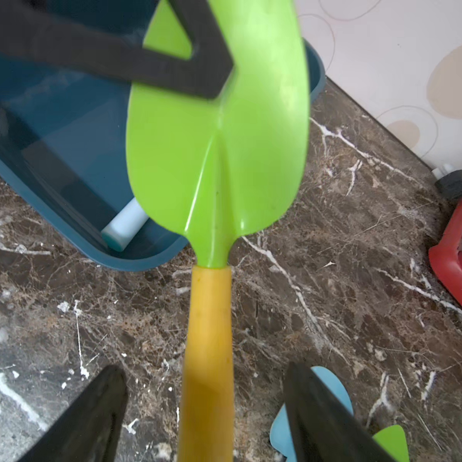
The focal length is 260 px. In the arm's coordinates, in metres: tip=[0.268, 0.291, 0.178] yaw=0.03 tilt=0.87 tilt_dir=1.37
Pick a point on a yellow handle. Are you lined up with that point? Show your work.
Yellow handle: pixel (208, 390)
Going straight down, the gripper lands at: (207, 377)
Error right in the picture ~ 0.000 m
Error up in the picture ~ -0.004 m
Picture right, in the arm's axes = (cos(yaw), sin(yaw)) = (cos(0.03), sin(0.03)) = (1.000, 0.030)
Picture up, in the arm's axes = (-sin(yaw), cos(yaw)) = (-0.030, 1.000)
Move = error right * picture right + error up * picture up = 0.000 * (1.000, 0.030) + (-0.004) * (-0.030, 1.000) = (0.000, -0.004) m
Target = tip + move = (0.268, 0.291) + (0.000, -0.004) = (0.268, 0.287) m
Length of the move = sqrt(0.000**2 + (-0.004)**2) = 0.004 m
Lined up (within 0.02 m)? 0.004 < 0.02, so yes
